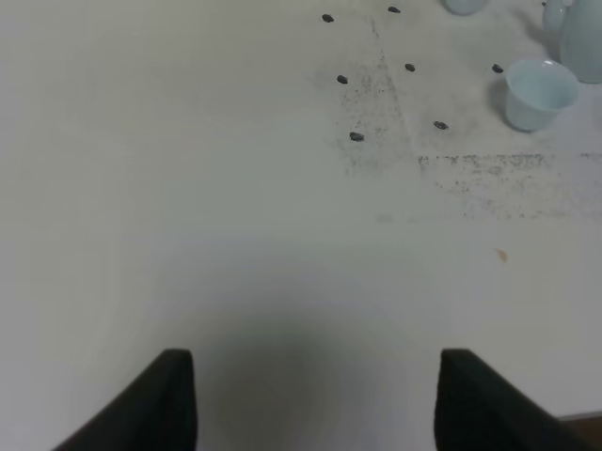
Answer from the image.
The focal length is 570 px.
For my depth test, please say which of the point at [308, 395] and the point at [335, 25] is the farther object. point at [335, 25]
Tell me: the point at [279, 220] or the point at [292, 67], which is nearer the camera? point at [279, 220]
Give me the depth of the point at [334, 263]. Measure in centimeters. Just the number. 36.6
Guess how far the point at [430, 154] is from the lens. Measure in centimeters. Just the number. 42.3
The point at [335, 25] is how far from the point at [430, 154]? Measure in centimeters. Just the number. 15.5
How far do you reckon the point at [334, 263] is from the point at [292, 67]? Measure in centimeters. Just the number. 18.3
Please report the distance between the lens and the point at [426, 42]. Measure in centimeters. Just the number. 49.1
